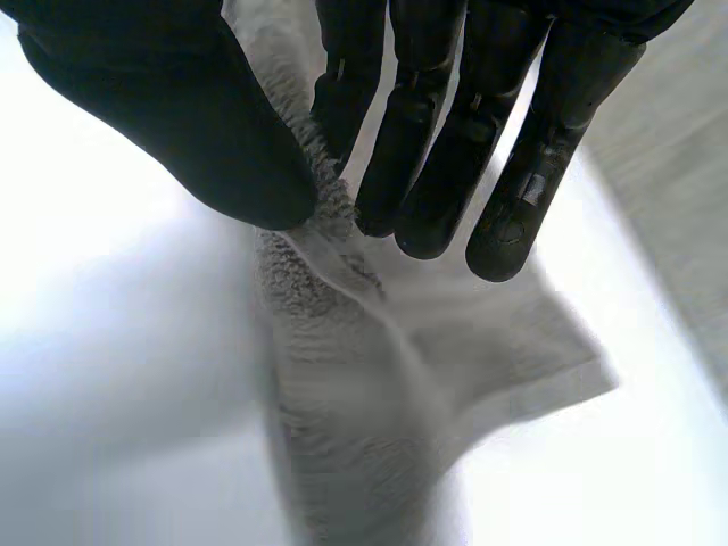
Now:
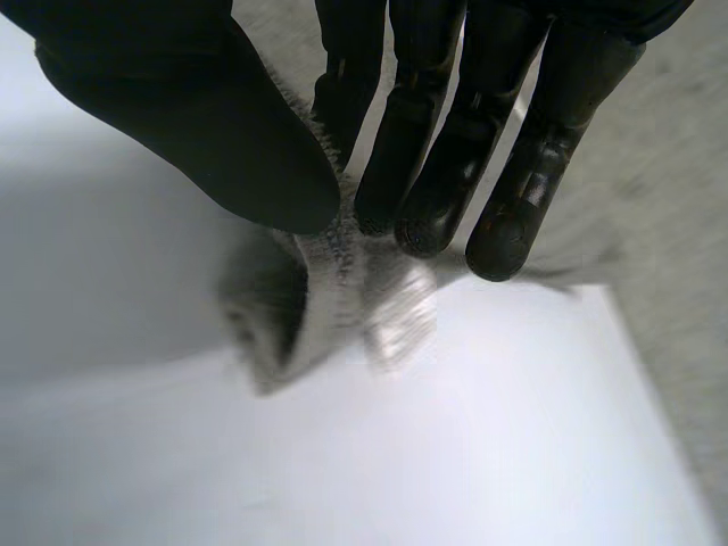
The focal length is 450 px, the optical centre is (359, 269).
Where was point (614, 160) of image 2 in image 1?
[714, 268]
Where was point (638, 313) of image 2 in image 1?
out of view
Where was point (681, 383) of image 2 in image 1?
out of view
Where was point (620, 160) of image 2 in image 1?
[720, 268]
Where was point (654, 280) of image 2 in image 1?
out of view
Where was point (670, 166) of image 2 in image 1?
out of view
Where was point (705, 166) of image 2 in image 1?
out of view
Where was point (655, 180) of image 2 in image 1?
out of view
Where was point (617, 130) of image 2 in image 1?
[714, 238]
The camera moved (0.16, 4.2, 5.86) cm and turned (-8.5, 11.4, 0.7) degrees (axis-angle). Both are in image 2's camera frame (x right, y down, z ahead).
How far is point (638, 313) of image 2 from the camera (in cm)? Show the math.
Same point in image 1: out of view, so can't triangulate
Depth by eye: about 54.8 cm
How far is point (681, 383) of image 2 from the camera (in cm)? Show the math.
Same point in image 1: out of view, so can't triangulate
Depth by eye: about 52.8 cm
